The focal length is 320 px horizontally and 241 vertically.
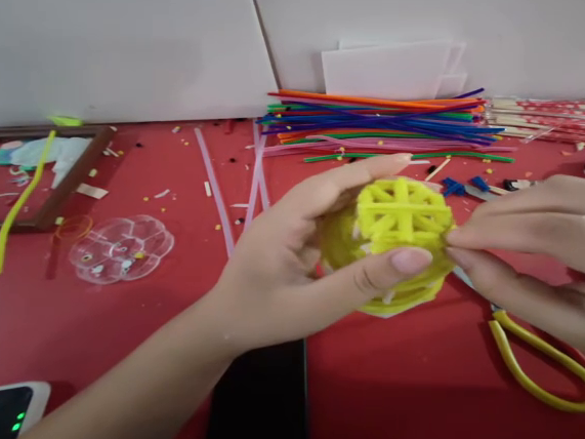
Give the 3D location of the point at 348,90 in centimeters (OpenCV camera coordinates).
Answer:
(8.0, -24.4, 42.4)

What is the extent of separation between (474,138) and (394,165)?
364 millimetres

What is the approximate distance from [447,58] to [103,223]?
51.8 centimetres

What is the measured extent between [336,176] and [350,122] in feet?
1.104

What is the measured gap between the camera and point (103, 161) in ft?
1.672

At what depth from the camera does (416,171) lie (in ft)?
1.342

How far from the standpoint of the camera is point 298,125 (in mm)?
454

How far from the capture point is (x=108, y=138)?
1.726 ft

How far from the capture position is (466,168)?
1.309 ft

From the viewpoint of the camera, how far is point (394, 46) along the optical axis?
0.358 metres

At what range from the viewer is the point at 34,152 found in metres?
0.529

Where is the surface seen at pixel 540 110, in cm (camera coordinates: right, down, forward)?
(38.3, -21.8, 41.6)

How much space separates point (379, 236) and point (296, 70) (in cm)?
40.2

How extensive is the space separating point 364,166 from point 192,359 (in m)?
0.149

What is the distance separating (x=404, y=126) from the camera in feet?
1.373

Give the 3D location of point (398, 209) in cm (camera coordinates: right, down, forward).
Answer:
(4.8, -0.6, 14.0)

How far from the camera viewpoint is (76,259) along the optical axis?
1.321ft

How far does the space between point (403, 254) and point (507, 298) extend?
0.145 ft
